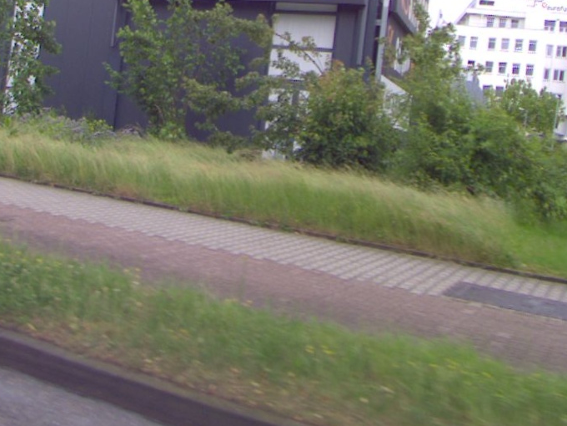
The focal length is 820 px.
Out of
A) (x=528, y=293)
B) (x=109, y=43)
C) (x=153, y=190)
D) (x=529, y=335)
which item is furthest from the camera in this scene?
(x=109, y=43)

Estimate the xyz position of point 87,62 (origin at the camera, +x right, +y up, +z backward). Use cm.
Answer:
(-638, 469, -2591)

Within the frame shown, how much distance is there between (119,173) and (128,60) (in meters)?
8.39

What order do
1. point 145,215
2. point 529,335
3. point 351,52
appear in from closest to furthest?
point 529,335 → point 145,215 → point 351,52

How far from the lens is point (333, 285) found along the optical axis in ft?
27.5

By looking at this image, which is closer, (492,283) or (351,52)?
(492,283)

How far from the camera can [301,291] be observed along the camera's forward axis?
791 centimetres

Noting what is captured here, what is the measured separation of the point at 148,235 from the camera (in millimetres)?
9730

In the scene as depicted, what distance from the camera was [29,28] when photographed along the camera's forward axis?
74.3 ft

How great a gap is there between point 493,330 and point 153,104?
16.2 meters

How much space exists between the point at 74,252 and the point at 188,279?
129 cm

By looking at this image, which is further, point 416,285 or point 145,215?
point 145,215

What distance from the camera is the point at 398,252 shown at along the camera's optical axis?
36.2 feet

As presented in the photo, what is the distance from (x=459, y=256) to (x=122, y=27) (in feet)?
41.4

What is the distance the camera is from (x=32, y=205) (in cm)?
1077

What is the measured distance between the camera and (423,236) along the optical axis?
1118 cm

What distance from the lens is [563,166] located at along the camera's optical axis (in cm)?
1698

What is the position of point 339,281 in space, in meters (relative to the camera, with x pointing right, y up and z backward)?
(0.53, -0.66, -8.61)

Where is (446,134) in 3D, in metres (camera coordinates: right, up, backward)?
(2.68, 1.29, -14.41)

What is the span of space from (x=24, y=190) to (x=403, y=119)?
22.9 ft

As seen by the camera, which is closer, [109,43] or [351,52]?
[351,52]

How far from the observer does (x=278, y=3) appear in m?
23.6

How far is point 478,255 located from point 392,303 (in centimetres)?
321
